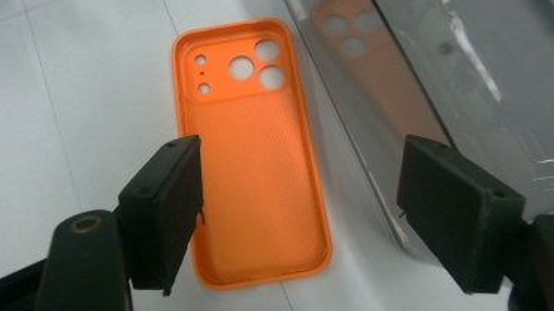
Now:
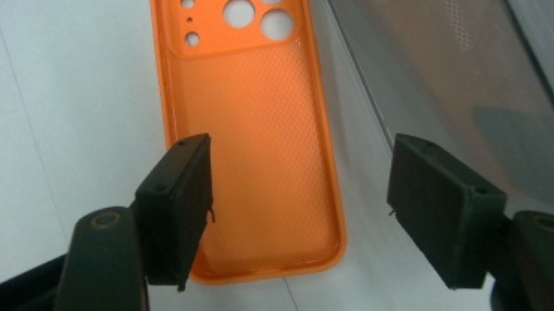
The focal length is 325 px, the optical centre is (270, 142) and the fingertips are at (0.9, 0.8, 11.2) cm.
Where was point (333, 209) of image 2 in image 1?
[320, 223]
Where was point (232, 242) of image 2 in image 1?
[235, 253]
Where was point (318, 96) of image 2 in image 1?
[306, 132]
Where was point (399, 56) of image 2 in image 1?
[369, 101]
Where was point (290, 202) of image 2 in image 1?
[284, 218]
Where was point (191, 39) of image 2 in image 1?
[203, 88]
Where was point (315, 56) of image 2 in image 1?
[302, 101]
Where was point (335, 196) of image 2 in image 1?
[321, 212]
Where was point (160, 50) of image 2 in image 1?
[178, 96]
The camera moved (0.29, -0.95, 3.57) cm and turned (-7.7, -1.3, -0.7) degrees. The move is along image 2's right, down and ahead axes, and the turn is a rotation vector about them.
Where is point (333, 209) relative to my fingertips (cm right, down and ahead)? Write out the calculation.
In image 1: (320, 223)
Lens distortion: small
Corrected for the turn = (320, 223) rotated by (7.7, 1.3, 0.7) degrees = (326, 179)
Shift in y = 179 - 209 = -30 px
Pixels from centre = 179 - 142 = 37 px
Depth = (focal length * move down - pixels from centre * move ahead) / shift = (325 * (-0.95) - 37 * 3.57) / (-30) = (-308.75 - 132.09) / (-30) = -440.84 / (-30) = 14.7 cm
Right of the camera = (x - centre x) * depth / focal length = (333 - 270) * 14.7 / 325 = 2.8 cm
Down from the camera = (y - centre y) * depth / focal length = (209 - 142) * 14.7 / 325 = 3.0 cm
Offset = (right, down, depth) - fingertips = (2.8, 3.0, 14.7) - (0.9, 0.8, 11.2) = (1.9, 2.2, 3.5) cm
Is that point where the fingertips would close? no
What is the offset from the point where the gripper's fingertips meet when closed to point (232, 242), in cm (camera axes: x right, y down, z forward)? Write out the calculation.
In image 1: (235, 253)
Lens distortion: small
Corrected for the turn = (235, 253) rotated by (7.7, 1.3, 0.7) degrees = (243, 206)
Shift in y = 206 - 242 = -36 px
Pixels from centre = 206 - 142 = 64 px
Depth = (focal length * move down - pixels from centre * move ahead) / shift = (325 * (-0.95) - 64 * 3.57) / (-36) = (-308.75 - 228.48) / (-36) = -537.23 / (-36) = 14.9 cm
Right of the camera = (x - centre x) * depth / focal length = (232 - 270) * 14.9 / 325 = -1.7 cm
Down from the camera = (y - centre y) * depth / focal length = (242 - 142) * 14.9 / 325 = 4.6 cm
Offset = (right, down, depth) - fingertips = (-1.7, 4.6, 14.9) - (0.9, 0.8, 11.2) = (-2.6, 3.8, 3.7) cm
Is that point where the fingertips would close? no
